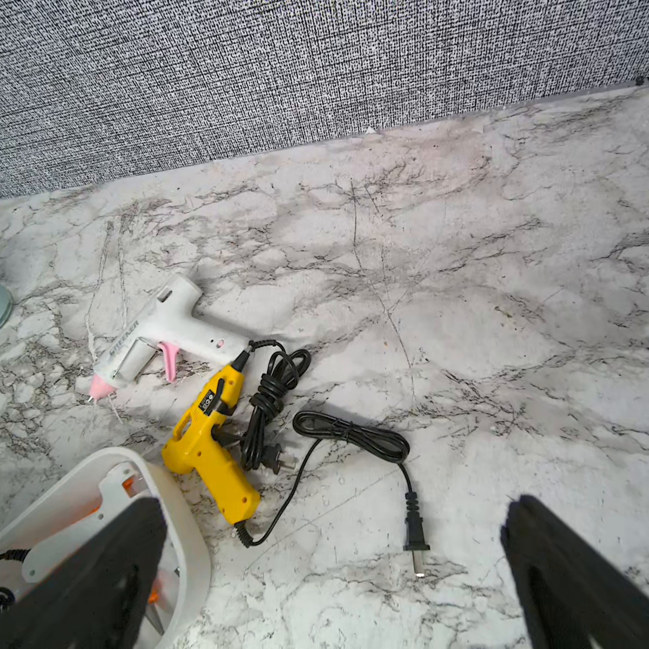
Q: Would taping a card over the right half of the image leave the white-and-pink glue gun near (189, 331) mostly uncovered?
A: Yes.
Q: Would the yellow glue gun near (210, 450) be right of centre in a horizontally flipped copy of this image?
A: Yes.
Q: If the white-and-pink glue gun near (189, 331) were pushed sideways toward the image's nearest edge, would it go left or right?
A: Left.
